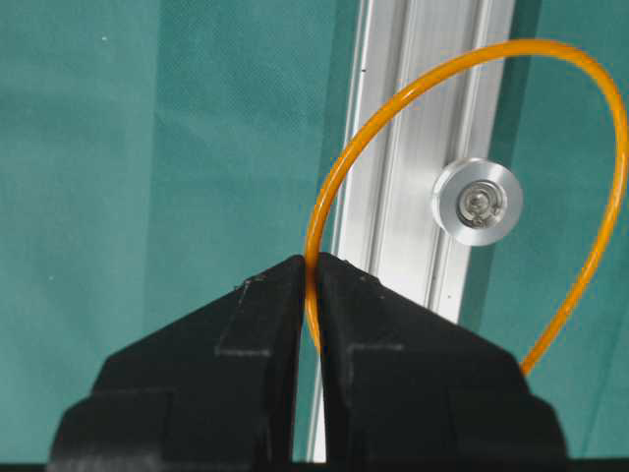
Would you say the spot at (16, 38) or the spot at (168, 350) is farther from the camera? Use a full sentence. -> Out of the spot at (16, 38) and the spot at (168, 350), the one further from the camera is the spot at (16, 38).
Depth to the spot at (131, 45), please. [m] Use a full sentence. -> The spot at (131, 45) lies at roughly 0.28 meters from the camera.
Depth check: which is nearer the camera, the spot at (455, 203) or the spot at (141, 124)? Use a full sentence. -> Between the spot at (455, 203) and the spot at (141, 124), the lens is nearest to the spot at (455, 203).
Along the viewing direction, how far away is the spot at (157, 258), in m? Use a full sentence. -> Seen from the camera, the spot at (157, 258) lies at a depth of 0.31 meters.
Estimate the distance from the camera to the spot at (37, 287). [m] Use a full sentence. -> From the lens, the spot at (37, 287) is about 0.31 meters away.
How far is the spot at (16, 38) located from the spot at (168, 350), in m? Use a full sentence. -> As the crow flies, the spot at (16, 38) to the spot at (168, 350) is 0.24 meters.
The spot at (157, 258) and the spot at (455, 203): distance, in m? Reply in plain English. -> Straight-line distance, the spot at (157, 258) to the spot at (455, 203): 0.15 meters.
